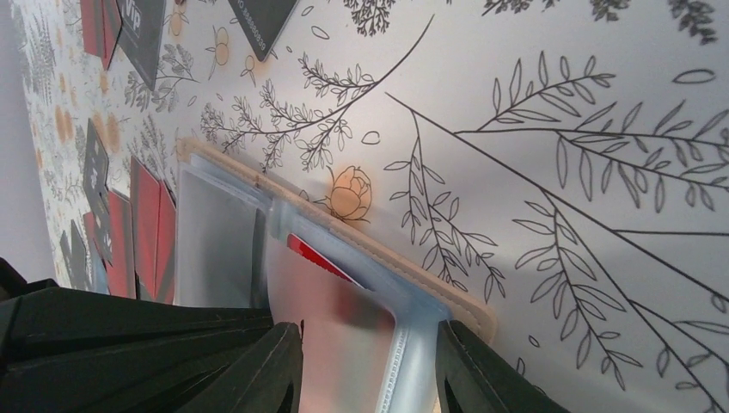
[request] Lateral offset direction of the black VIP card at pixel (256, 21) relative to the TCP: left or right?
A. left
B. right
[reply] A.
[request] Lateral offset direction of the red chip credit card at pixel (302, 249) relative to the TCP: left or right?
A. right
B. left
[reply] B.
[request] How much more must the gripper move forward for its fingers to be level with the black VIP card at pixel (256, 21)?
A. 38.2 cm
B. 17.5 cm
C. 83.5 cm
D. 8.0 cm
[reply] D.
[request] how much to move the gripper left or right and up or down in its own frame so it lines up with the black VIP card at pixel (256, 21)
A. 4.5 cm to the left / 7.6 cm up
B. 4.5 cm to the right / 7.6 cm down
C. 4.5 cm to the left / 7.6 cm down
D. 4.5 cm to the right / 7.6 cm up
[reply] A.
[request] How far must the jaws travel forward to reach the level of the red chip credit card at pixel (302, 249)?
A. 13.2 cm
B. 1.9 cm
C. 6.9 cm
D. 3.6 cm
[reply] D.
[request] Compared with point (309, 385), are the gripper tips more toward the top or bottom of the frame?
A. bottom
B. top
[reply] B.
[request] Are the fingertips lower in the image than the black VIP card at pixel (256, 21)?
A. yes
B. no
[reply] A.
